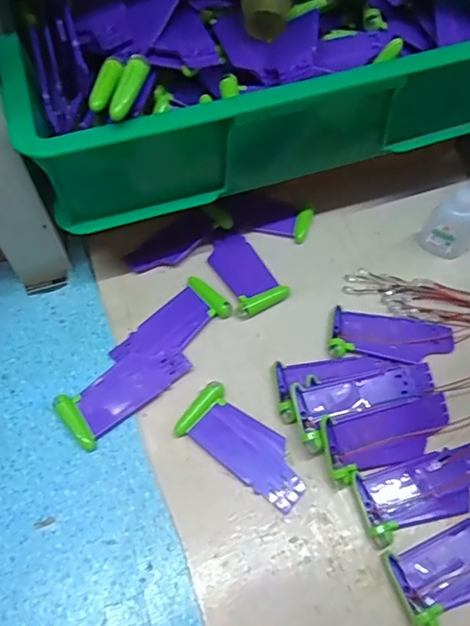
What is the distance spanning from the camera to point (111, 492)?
311mm

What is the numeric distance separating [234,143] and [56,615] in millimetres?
301

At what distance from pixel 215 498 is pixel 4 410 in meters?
0.157

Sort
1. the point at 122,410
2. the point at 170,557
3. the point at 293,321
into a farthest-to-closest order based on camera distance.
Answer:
the point at 293,321, the point at 122,410, the point at 170,557

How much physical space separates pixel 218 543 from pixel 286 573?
0.141 feet

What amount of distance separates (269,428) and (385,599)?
117mm

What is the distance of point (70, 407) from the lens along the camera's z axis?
0.331 m

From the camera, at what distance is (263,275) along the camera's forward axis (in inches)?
15.40

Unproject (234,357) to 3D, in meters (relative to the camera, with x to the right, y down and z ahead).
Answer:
(0.000, 0.032, 0.360)

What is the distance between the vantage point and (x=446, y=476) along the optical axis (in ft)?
1.024

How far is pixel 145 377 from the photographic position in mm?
345

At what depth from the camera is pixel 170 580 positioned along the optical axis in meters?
0.286

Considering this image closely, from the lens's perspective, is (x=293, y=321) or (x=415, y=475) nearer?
(x=415, y=475)

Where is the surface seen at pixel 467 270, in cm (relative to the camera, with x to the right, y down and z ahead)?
(19.1, -3.5, 40.4)

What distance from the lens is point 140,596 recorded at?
11.11 inches

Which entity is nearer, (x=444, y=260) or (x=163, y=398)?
(x=163, y=398)

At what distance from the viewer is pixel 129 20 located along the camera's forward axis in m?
0.328

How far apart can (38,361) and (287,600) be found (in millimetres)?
230

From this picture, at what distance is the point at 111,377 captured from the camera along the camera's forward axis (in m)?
0.346

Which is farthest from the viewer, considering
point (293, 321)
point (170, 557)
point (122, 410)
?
point (293, 321)

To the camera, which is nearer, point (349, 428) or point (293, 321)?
point (349, 428)

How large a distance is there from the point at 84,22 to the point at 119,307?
19.9 centimetres

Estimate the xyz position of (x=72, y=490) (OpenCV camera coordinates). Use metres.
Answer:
(-0.103, 0.112, 0.312)
